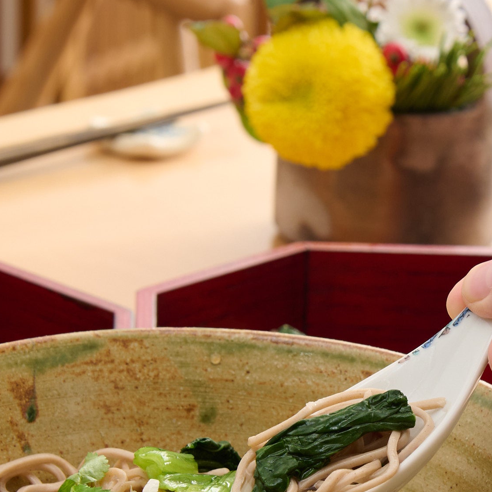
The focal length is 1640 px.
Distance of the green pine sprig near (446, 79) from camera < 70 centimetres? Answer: No
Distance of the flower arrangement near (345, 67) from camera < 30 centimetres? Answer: No
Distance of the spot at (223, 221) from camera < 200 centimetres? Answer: Yes
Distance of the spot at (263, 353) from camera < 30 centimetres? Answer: No
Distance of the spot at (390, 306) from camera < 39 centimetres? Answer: No
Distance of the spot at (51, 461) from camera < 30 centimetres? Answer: No
